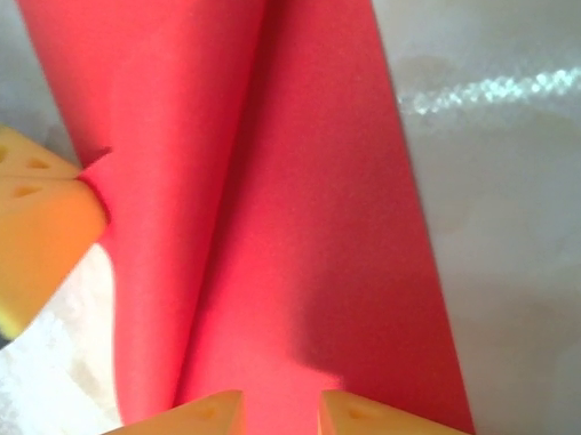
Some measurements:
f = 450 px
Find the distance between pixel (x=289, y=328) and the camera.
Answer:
9.3 cm
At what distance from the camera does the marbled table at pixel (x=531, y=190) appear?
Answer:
6.0 cm
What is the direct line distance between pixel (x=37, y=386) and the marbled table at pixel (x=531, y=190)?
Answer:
25.0 cm
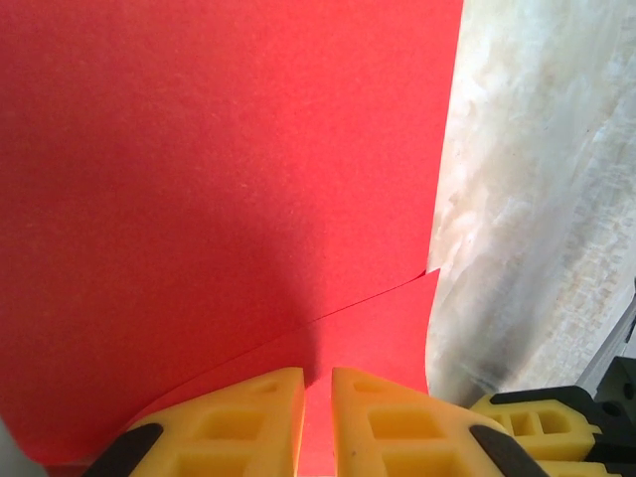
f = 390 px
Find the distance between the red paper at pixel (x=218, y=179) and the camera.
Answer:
6.2 cm
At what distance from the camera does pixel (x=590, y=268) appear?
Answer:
26.5 cm
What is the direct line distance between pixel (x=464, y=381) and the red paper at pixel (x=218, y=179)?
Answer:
15.4 cm
